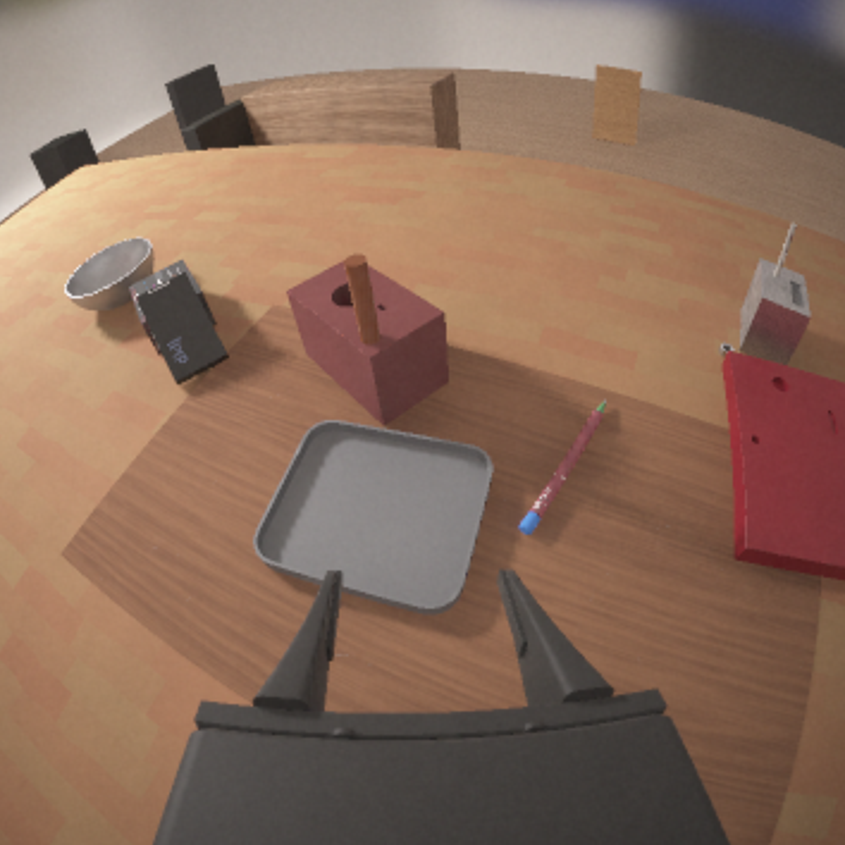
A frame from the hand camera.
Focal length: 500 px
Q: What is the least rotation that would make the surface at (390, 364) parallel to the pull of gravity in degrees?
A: 1 degree
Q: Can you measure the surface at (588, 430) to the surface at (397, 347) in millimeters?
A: 150 millimeters
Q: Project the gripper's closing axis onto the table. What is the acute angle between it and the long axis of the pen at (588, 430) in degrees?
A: 51 degrees
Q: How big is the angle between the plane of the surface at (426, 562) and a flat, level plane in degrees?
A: 0 degrees
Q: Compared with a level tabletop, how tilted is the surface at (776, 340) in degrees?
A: 90 degrees
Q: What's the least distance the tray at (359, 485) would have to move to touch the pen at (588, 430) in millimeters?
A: 25 millimeters
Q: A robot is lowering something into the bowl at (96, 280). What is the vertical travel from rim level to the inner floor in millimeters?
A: 46 millimeters
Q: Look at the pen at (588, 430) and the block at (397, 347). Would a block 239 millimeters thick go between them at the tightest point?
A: No
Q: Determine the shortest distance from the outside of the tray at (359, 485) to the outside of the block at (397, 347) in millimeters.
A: 11 millimeters
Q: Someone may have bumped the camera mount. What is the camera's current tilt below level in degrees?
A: 50 degrees
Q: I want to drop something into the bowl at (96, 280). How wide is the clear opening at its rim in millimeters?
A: 122 millimeters
